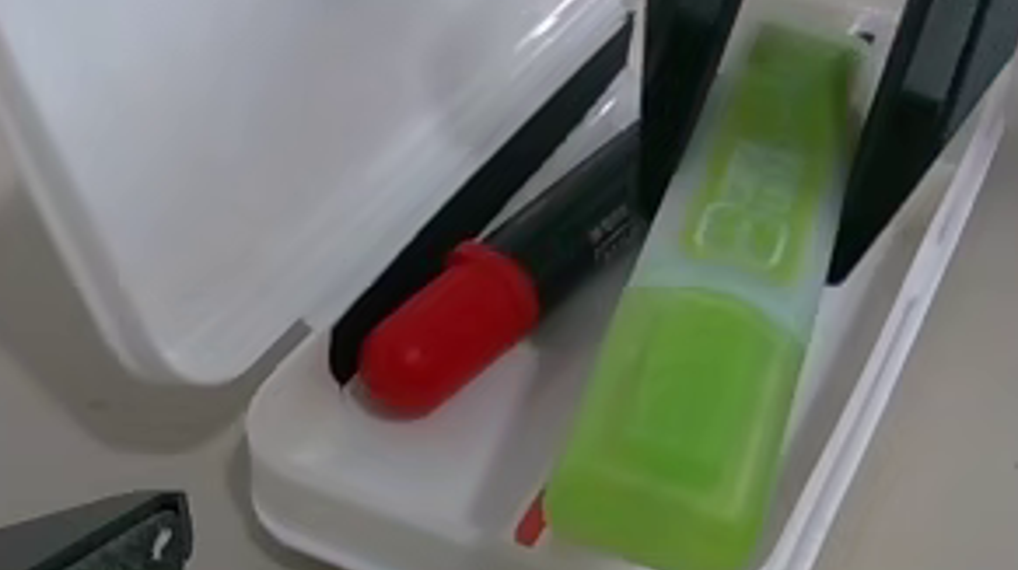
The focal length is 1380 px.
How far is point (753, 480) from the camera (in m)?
0.152
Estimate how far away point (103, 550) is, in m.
0.087
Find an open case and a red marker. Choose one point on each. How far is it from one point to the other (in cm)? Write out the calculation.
Open case: pixel (495, 197), depth ≈ 21.7 cm
Red marker: pixel (495, 291), depth ≈ 19.0 cm
Offset in the image plane ≈ 1.8 cm
Depth offset = 21.7 - 19.0 = 2.7 cm
Distance = √(offset in the image plane² + depth offset²) = √(1.8² + 2.7²) = 3.2 cm
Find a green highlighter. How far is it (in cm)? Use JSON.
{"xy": [701, 326], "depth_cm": 16.6}
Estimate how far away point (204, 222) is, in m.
0.168
